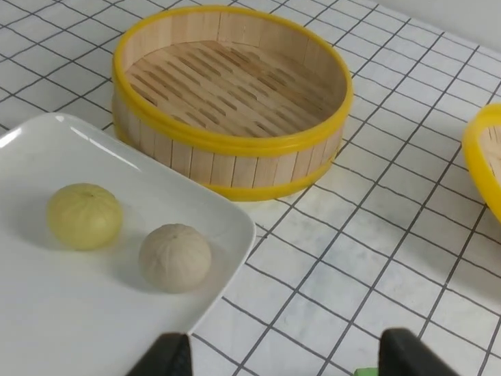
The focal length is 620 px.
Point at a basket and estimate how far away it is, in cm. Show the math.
Location: (232, 83)
Edges: (120, 40), (337, 148)
Size in the image = √((337 − 120)² + (148 − 40)²) = 242 px
Real size ≈ 22.4 cm
Distance from the camera = focal length × real size ÷ size in the image = 620 × 22.4 ÷ 242 = 57.4 cm
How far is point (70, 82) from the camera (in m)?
0.635
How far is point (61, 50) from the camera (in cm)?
67.6
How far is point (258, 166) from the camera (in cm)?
51.4
